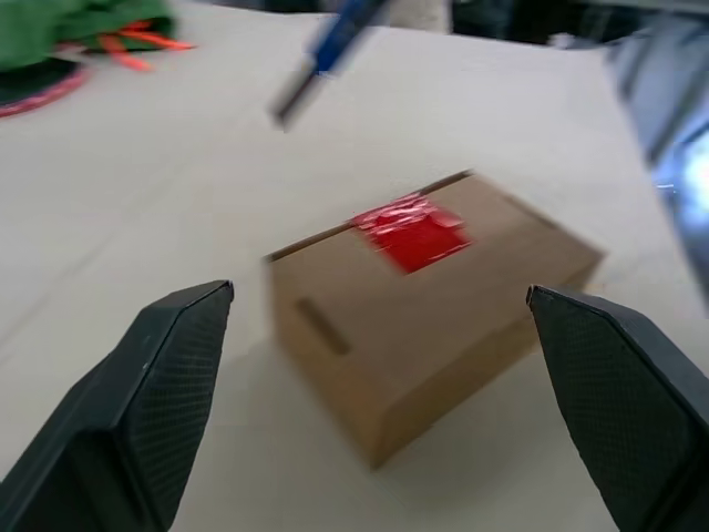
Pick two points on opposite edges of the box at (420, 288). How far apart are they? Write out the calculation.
True span ≈ 13.6 cm
Opposite edges: (305, 376), (527, 207)
Apparent span = √((527 − 305)² + (376 − 207)²) = 279 px
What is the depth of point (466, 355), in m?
0.16
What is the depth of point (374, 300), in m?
0.17
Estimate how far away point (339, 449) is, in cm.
18.2
